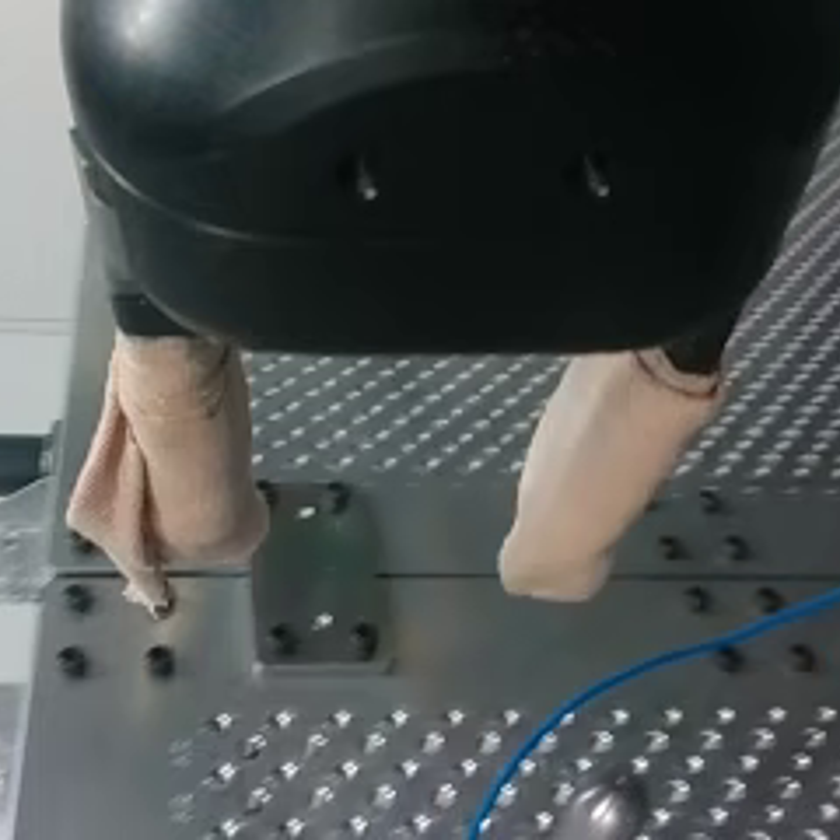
Q1. check: width of the small bolted plate at 320,600 < 11 centimetres? Return a boolean.
A1. True

Q2. How far away from the viewer does the small bolted plate at 320,600 sit? Use a full sentence.
A2. In this image, the depth of the small bolted plate at 320,600 is roughly 39.8 centimetres.

